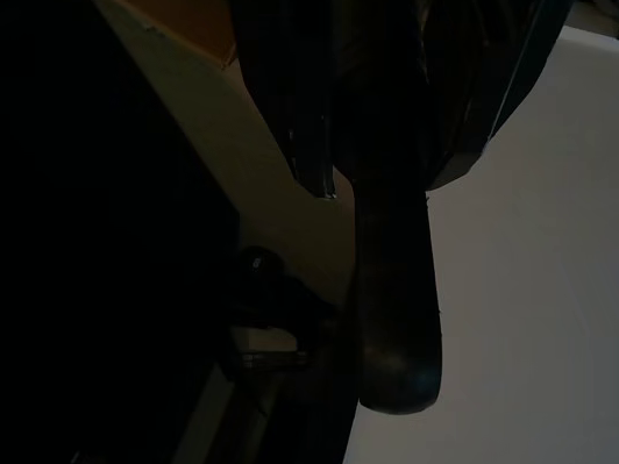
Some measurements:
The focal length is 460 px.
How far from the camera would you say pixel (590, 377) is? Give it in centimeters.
38.7 centimeters.
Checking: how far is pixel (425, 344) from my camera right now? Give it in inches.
2.7 inches.
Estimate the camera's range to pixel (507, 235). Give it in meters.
0.466 meters.
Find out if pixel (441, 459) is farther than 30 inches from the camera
No.
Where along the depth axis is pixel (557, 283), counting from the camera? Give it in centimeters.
43.7 centimeters.
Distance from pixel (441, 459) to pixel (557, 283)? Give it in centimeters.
20.8 centimeters.
